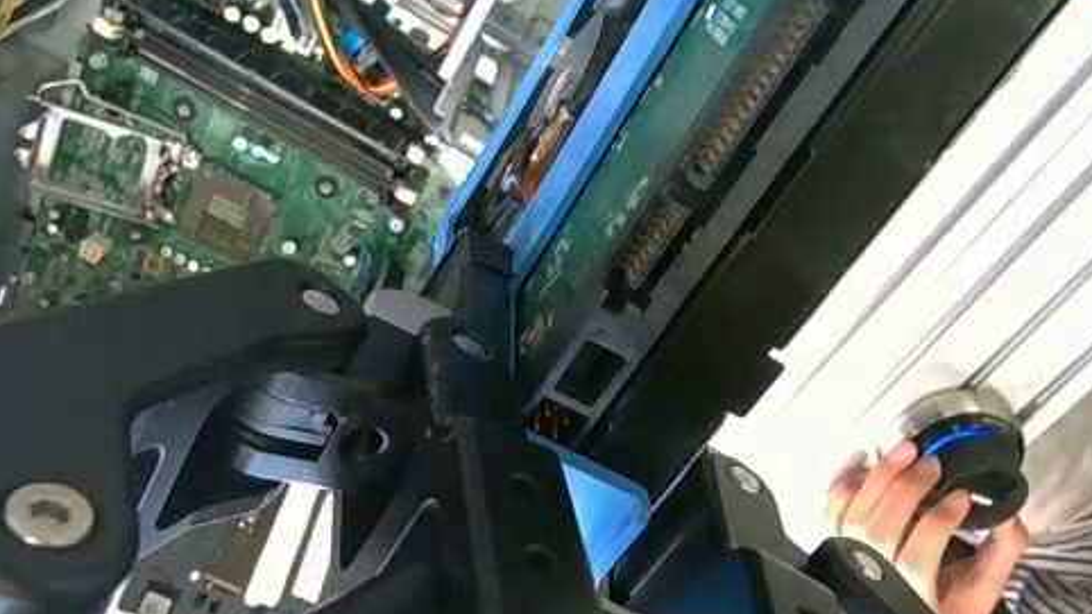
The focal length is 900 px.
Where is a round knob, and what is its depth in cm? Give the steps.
Pixel: (963, 427)
Edges: (949, 390), (986, 525)
Apparent span = sqrt((986 - 949)**2 + (525 - 390)**2) = 140 px
True span ~ 7.6 cm
Distance from the camera = focal length * true span / apparent span = 900 * 7.6 / 140 = 48.9 cm
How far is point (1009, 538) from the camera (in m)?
0.499
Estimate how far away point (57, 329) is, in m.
0.087
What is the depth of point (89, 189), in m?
0.449
